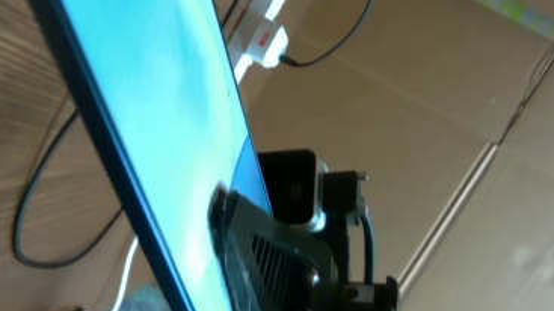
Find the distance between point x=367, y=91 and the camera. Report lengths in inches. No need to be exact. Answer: Roughly 40 in from the viewpoint.
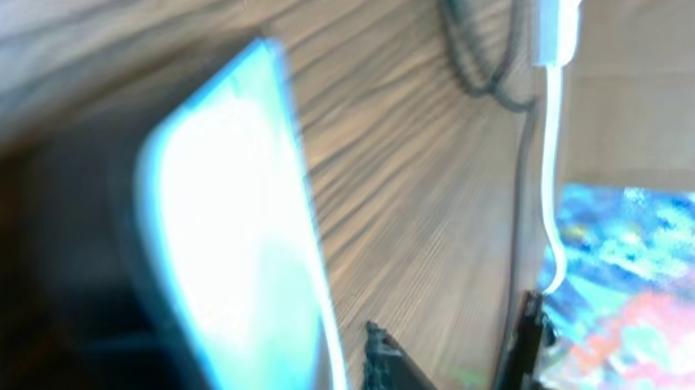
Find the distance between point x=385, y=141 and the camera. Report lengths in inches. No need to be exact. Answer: Roughly 6 in from the viewpoint.
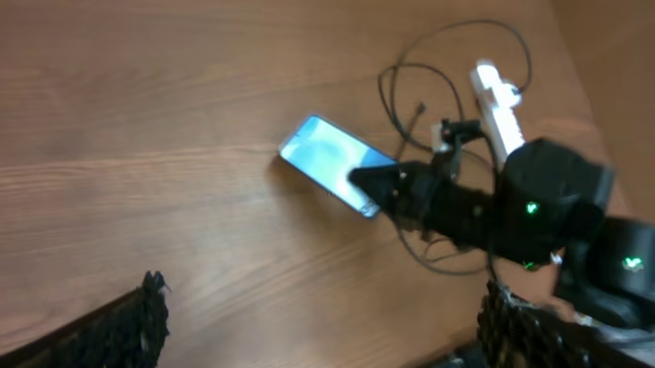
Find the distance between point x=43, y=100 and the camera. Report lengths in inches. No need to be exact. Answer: Roughly 15 in from the viewpoint.
